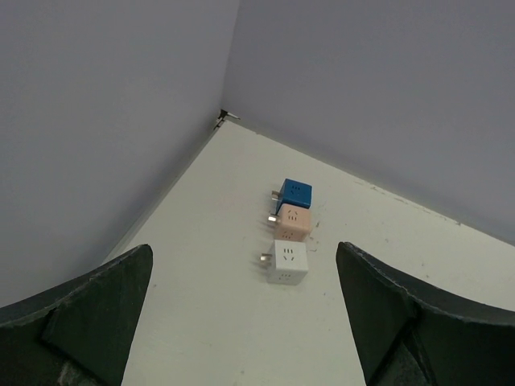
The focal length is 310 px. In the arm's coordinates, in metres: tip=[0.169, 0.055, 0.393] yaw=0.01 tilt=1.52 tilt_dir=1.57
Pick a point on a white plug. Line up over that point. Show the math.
White plug: pixel (286, 259)
Going straight down, the gripper lands at: (193, 379)
Error right in the image ≈ 0.131 m
Error up in the image ≈ 0.178 m
Image right, in the arm's axes = (cos(yaw), sin(yaw)) = (cos(0.01), sin(0.01)) = (1.000, 0.010)
Image up, in the arm's axes = (-sin(yaw), cos(yaw)) = (-0.010, 1.000)
Move = error right × image right + error up × image up = 0.131 × (1.000, 0.010) + 0.178 × (-0.010, 1.000) = (0.129, 0.179) m
Target = tip + move = (0.169, 0.055) + (0.129, 0.179) = (0.298, 0.234) m
Length of the move = √(0.129² + 0.179²) = 0.221 m
Already lined up (within 0.02 m)? 0.221 ≥ 0.02, so no
